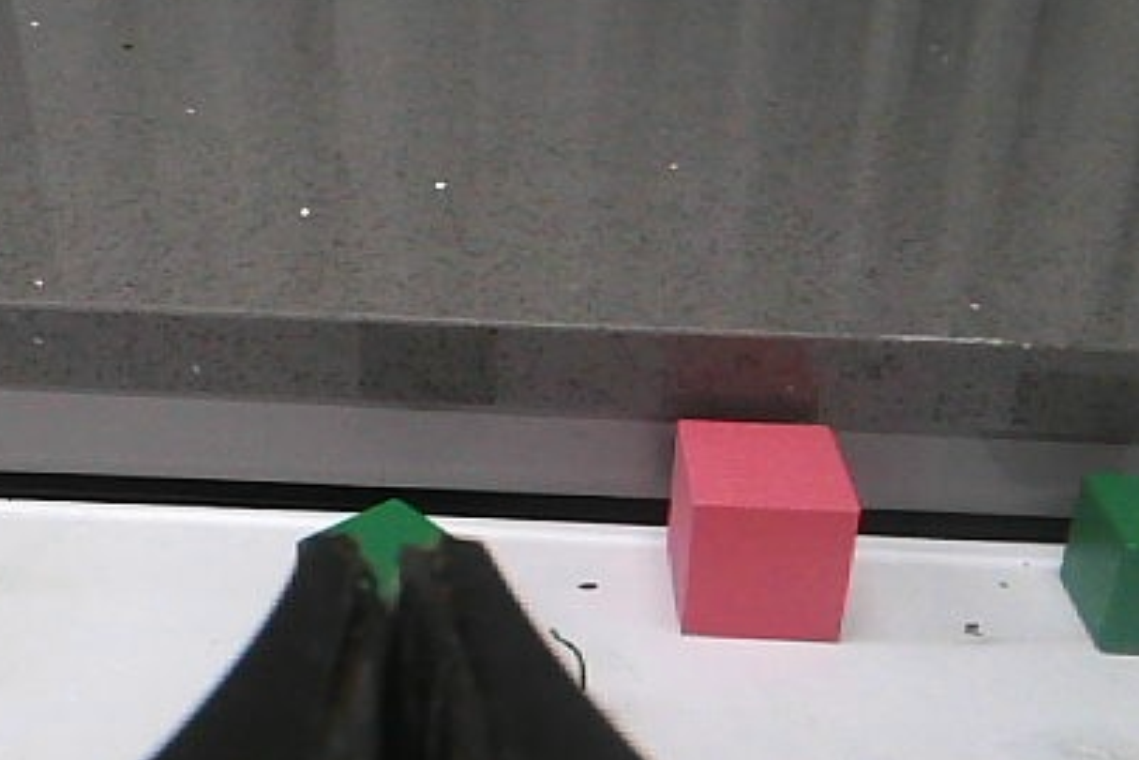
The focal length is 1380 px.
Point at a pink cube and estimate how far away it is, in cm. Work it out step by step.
Pixel: (760, 491)
Opposite edges: (758, 637), (769, 426)
Apparent size = √((769 - 758)² + (637 - 426)²) = 211 px
Actual size ≈ 8.1 cm
Distance = focal length × actual size / apparent size = 1380 × 8.1 / 211 = 53.0 cm
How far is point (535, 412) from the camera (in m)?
0.574
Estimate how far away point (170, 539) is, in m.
0.584
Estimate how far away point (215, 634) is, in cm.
52.9
